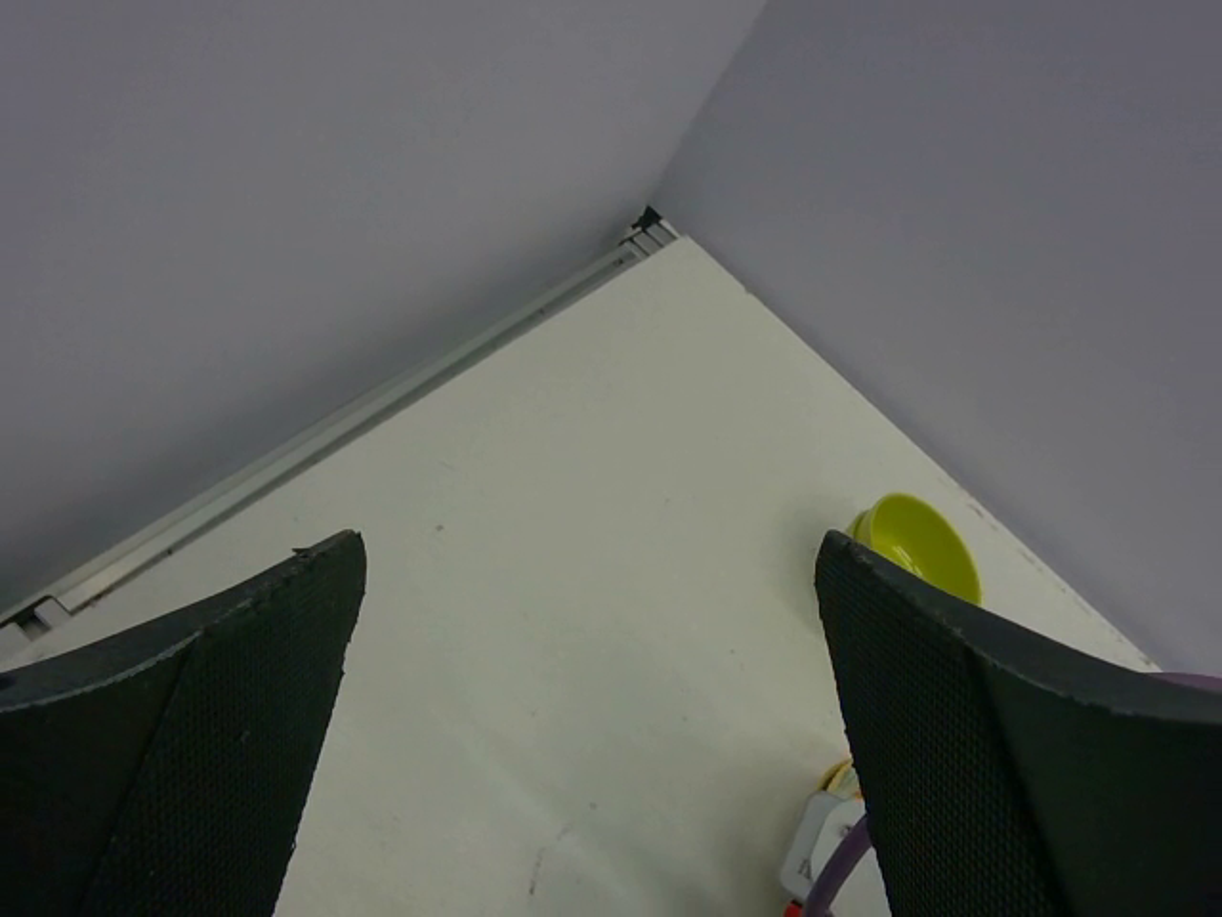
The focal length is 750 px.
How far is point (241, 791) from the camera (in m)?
0.10
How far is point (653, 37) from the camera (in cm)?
52.7
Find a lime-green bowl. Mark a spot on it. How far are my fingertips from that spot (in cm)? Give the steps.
Where the fingertips would meet: at (581, 587), depth ≈ 14.8 cm
Lime-green bowl: at (902, 526), depth ≈ 60.5 cm
Ahead = object depth − fingertip depth = 60.5 − 14.8 = 45.7 cm
Right of the fingertips ≈ 23.6 cm
Down from the fingertips ≈ 2.6 cm
Total distance = √(ahead² + right² + down²) = √(45.7² + 23.6² + 2.6²) = 51.5 cm
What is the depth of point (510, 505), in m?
0.52
